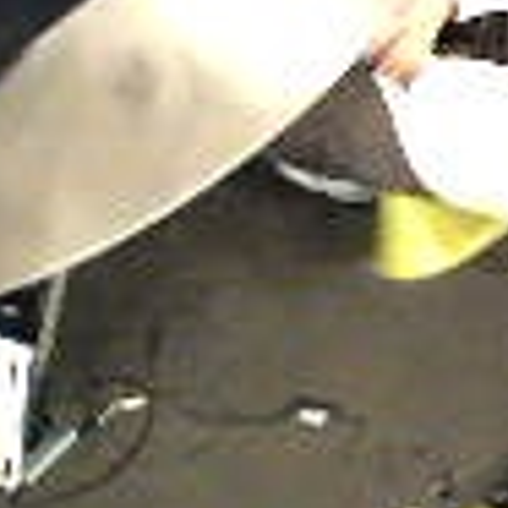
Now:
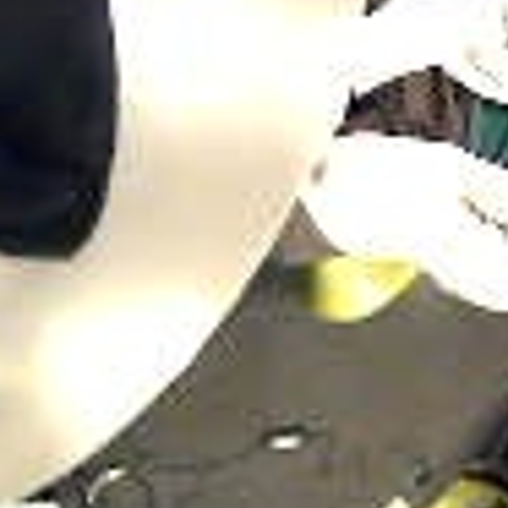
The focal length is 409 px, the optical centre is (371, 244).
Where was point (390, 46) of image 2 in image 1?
out of view
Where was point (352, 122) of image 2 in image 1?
[447, 48]
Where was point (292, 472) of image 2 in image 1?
[312, 451]
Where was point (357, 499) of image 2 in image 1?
[371, 499]
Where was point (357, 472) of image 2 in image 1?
[378, 470]
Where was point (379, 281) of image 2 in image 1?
[446, 241]
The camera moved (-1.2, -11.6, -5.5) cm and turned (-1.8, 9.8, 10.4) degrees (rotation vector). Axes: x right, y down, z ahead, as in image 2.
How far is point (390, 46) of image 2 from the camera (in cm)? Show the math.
In image 1: out of view, so can't triangulate
Estimated depth ≈ 51.4 cm
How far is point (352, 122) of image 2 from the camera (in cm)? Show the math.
In image 1: (447, 48)
Lens distortion: too large to triangulate
Estimated depth ≈ 59.7 cm
